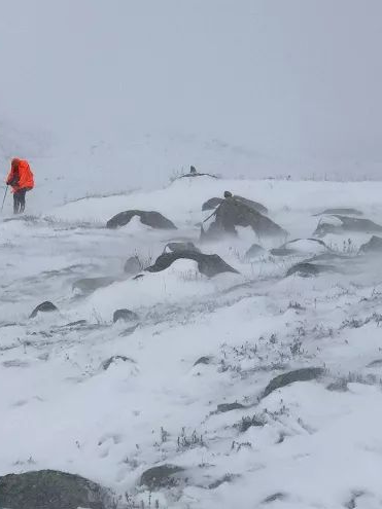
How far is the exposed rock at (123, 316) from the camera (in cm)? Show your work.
Edge pixels: (112, 318), (137, 315)
True size ≈ 39.3 cm
Apparent size = √((137 - 112)² + (318 - 315)²) = 25 px
Focal length ≈ 700 px
Depth = focal length · true size / apparent size = 700 · 39.3 / 25 = 1100.4 cm
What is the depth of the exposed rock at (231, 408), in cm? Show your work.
Edge pixels: (213, 412), (246, 407)
True size ≈ 30.6 cm
Apparent size = √((246 - 213)² + (412 - 407)²) = 33 px
Depth = focal length · true size / apparent size = 700 · 30.6 / 33 = 649.1 cm
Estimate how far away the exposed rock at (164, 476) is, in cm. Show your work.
Edge pixels: (139, 480), (184, 472)
True size ≈ 35.6 cm
Apparent size = √((184 - 139)² + (480 - 472)²) = 46 px
Depth = focal length · true size / apparent size = 700 · 35.6 / 46 = 541.7 cm
